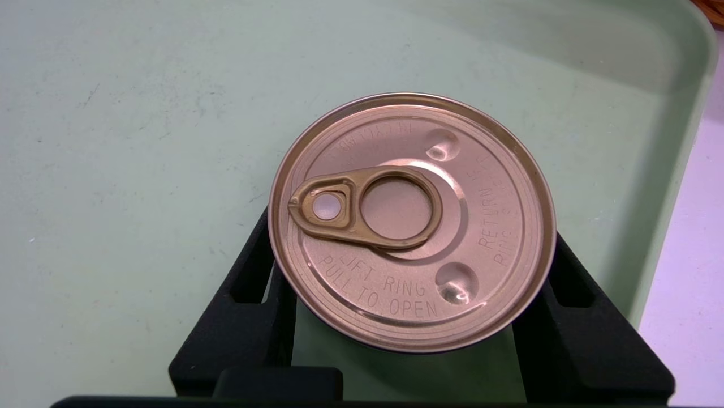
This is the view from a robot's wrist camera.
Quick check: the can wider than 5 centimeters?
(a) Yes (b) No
(a)

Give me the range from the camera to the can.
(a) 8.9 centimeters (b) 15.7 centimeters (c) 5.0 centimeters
(a)

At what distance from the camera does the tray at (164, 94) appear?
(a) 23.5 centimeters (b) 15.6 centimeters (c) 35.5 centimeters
(b)

